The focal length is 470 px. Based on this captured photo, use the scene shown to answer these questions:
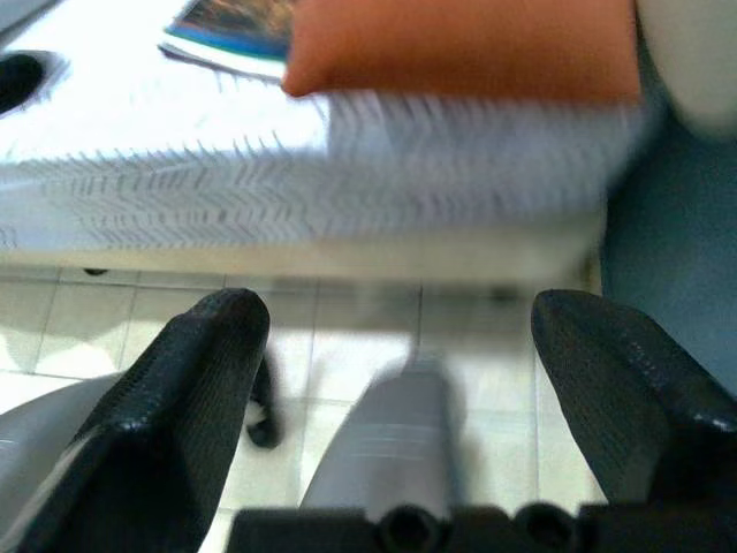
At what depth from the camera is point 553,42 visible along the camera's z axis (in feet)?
0.939

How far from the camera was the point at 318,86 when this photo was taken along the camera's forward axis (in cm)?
31.6

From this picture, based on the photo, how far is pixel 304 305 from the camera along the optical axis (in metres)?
0.799

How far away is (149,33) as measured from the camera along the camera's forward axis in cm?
46.5

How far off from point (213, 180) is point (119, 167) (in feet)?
0.306

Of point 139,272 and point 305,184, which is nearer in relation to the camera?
point 305,184

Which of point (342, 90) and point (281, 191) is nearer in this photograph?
point (342, 90)

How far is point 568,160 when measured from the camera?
415 millimetres

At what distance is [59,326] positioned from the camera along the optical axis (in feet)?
2.858

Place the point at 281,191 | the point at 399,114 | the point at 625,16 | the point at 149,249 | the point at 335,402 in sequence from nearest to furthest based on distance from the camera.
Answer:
the point at 625,16 → the point at 399,114 → the point at 281,191 → the point at 149,249 → the point at 335,402

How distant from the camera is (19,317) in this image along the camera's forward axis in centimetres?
89.1

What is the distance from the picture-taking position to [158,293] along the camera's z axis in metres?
0.846

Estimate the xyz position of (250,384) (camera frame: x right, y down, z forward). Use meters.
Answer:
(-0.024, 0.023, 0.094)

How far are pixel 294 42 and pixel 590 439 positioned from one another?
1.022 feet

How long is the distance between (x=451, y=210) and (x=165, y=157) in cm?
27.9

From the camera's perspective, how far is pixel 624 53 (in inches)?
11.59

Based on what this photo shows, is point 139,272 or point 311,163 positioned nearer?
point 311,163

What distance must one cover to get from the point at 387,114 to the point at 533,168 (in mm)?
146

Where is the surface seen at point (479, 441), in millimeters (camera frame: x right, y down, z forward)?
(167, 257, 693)

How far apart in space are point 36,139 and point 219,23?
8.47 inches

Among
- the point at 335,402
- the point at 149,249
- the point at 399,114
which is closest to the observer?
the point at 399,114

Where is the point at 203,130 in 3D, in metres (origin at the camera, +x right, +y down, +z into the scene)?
(-0.150, -0.127, 0.419)

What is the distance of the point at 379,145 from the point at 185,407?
1.161 ft
